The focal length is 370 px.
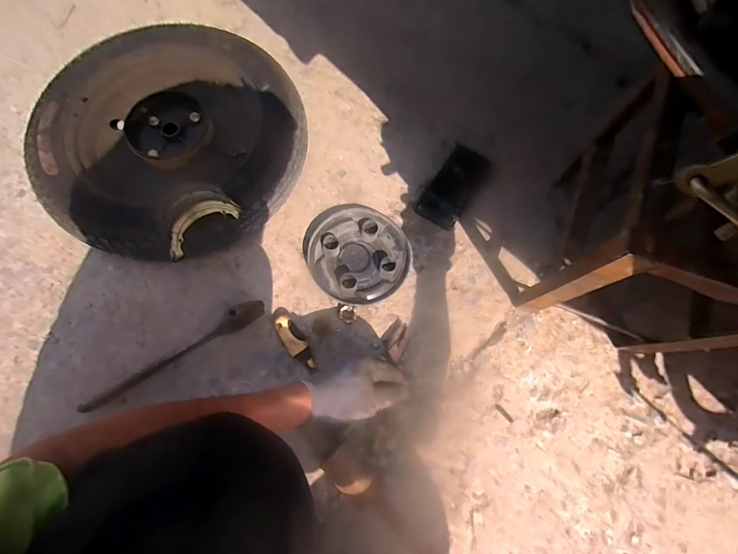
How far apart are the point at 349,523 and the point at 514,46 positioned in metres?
0.944

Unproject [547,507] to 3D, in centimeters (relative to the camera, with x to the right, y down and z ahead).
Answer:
(25.7, 33.1, 52.8)

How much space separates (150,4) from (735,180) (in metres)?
1.052

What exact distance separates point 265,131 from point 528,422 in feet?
2.067

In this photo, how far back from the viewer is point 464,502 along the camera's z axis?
1.724ft

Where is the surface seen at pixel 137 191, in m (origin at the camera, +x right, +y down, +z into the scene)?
(-0.369, -0.136, 0.586)

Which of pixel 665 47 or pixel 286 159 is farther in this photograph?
pixel 286 159

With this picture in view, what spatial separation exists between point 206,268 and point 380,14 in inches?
26.38

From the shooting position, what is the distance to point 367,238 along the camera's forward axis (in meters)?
0.618

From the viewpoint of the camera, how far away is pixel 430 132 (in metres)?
0.711

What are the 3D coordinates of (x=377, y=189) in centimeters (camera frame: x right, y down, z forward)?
(1.5, -16.0, 66.9)

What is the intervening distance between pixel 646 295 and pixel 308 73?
0.740 m

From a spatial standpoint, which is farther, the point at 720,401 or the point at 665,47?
the point at 720,401

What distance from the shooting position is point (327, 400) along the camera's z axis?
422 millimetres

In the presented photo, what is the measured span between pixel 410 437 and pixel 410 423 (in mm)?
20

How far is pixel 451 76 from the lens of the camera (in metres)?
0.762

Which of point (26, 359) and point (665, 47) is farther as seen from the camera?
point (26, 359)

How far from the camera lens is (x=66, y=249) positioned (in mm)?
620

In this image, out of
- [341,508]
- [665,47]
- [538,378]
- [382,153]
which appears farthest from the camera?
[382,153]

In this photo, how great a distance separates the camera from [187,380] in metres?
0.569

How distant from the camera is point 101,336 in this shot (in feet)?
1.921

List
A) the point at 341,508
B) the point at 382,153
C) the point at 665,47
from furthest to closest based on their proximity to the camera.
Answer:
the point at 382,153 → the point at 341,508 → the point at 665,47

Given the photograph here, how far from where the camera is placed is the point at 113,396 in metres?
0.531
